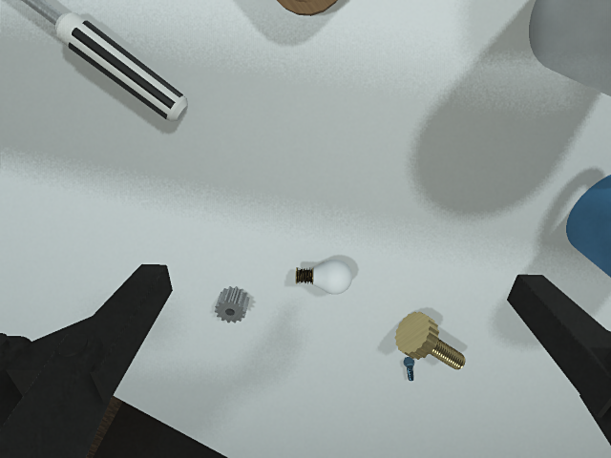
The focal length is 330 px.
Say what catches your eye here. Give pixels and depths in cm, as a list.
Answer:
- screwdriver (114, 61): 18.2 cm
- bolt (424, 339): 26.5 cm
- gear (232, 304): 27.4 cm
- bulb (327, 276): 24.7 cm

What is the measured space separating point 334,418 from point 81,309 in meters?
0.297

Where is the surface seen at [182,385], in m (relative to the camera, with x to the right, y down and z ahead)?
(-0.137, 0.175, 0.364)

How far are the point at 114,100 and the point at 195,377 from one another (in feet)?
0.932

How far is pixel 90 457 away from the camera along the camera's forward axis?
7.060 feet

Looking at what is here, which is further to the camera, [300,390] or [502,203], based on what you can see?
[300,390]

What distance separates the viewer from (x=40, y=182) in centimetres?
24.2

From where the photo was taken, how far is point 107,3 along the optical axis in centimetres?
18.4

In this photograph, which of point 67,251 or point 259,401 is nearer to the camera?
point 67,251

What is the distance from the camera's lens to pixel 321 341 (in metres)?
0.319

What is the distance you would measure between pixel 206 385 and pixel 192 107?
0.297 m

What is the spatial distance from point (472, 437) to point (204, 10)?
503mm

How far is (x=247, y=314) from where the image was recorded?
0.304m

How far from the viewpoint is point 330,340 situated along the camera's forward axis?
12.50 inches

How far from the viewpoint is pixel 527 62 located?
191 millimetres

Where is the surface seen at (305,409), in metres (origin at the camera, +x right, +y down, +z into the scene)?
(0.001, 0.210, 0.379)

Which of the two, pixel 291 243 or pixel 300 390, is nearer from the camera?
pixel 291 243

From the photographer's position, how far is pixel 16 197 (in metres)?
0.249
